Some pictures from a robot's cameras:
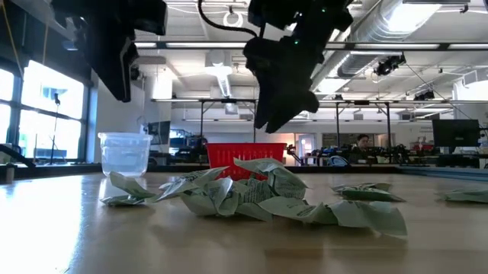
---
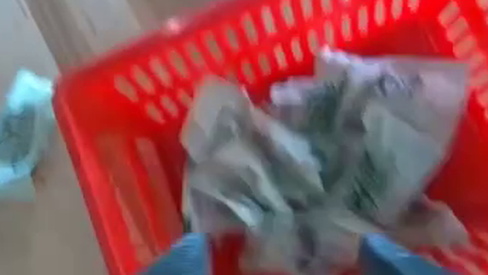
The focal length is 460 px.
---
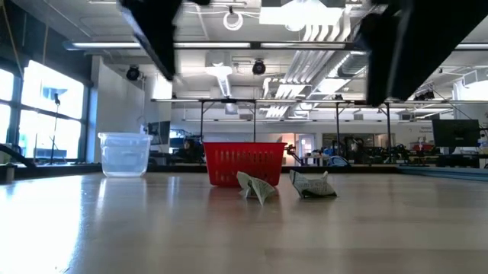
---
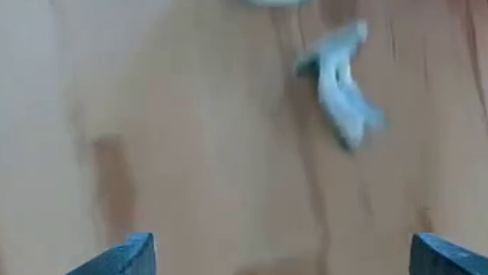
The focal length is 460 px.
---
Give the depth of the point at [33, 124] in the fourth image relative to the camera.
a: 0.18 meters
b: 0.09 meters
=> a: 0.18 meters
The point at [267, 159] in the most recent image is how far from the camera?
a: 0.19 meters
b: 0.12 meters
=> a: 0.19 meters
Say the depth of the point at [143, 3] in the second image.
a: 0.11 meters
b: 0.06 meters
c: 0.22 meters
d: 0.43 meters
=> c: 0.22 meters
